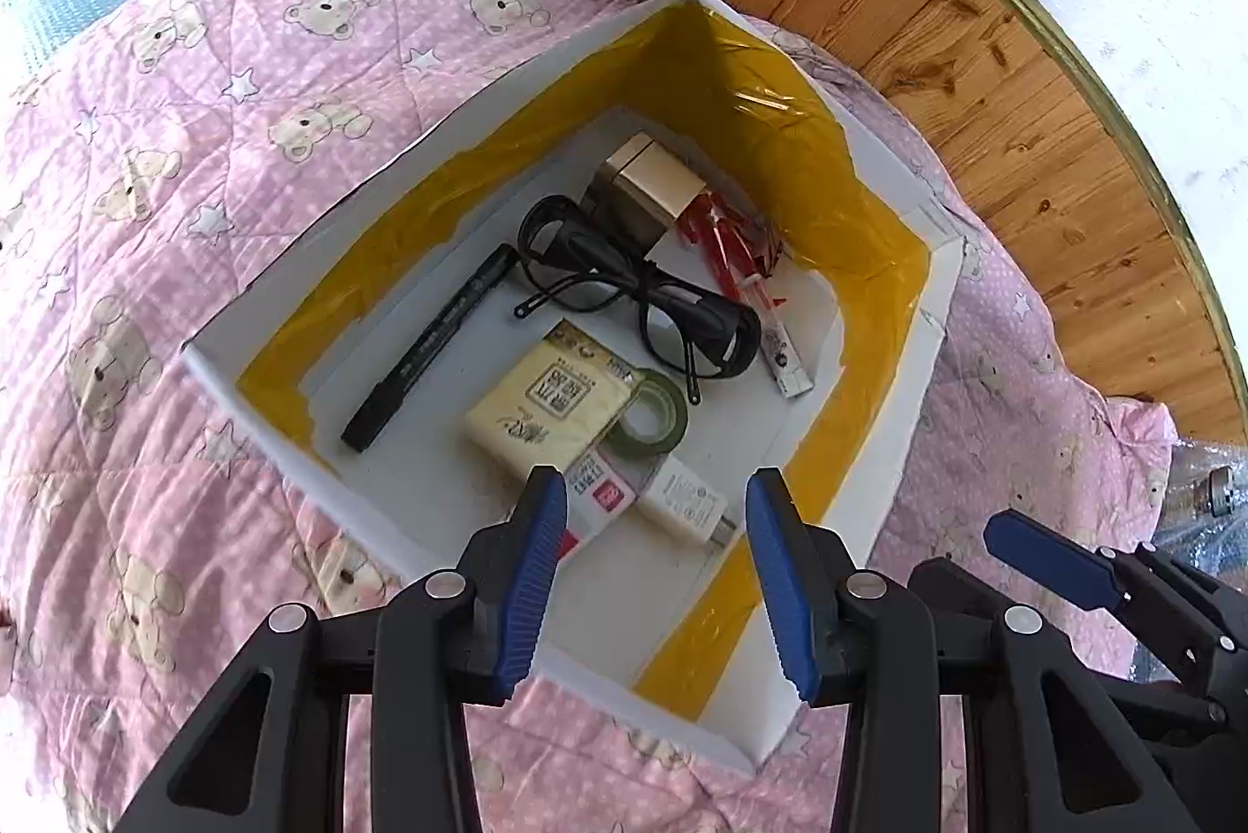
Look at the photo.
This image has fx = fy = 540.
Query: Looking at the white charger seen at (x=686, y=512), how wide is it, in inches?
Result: 1.2in.
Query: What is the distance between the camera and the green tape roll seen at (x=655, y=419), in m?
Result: 0.293m.
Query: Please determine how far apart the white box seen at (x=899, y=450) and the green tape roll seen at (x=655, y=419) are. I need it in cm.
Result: 13.3cm.
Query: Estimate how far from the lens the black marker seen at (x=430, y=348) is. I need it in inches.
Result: 10.0in.
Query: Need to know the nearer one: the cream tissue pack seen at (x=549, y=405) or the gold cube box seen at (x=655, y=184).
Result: The cream tissue pack.
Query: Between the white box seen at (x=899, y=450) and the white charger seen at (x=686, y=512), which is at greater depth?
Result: The white charger.
